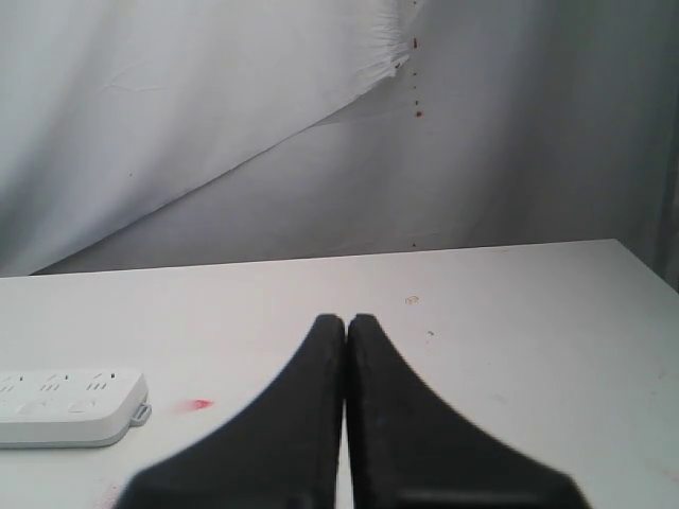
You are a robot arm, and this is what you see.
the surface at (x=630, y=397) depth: 0.411 m
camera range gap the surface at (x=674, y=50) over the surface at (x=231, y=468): 0.624 m
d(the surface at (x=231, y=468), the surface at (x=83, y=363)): 0.527 m
